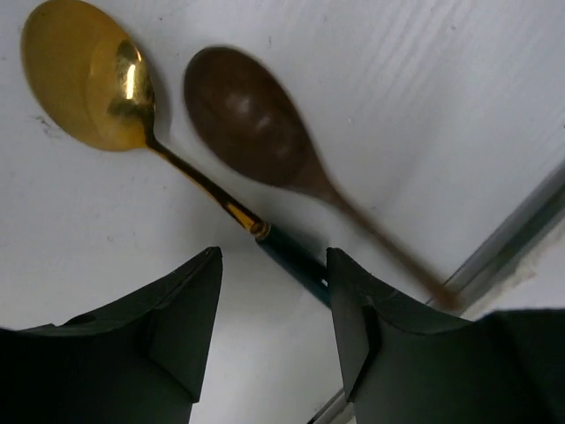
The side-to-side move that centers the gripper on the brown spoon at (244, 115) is 0.7 cm to the left.
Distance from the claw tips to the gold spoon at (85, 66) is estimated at 9.5 cm.
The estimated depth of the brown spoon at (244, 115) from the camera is 11.3 cm.
